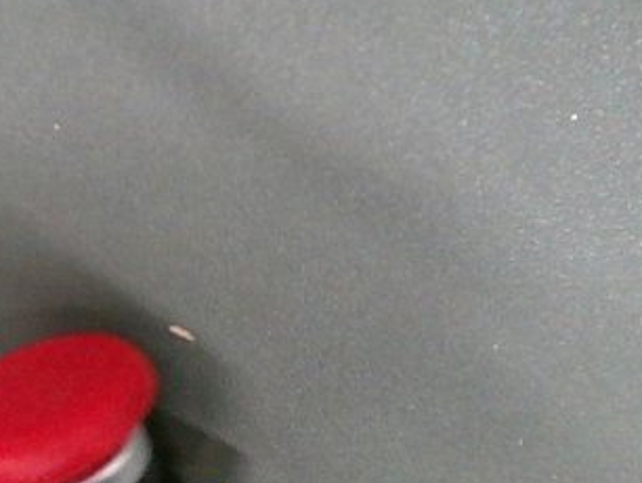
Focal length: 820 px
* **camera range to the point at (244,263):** 14.9 centimeters.
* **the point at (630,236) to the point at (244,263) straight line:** 7.4 centimeters.
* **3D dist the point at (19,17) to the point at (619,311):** 12.5 centimeters.
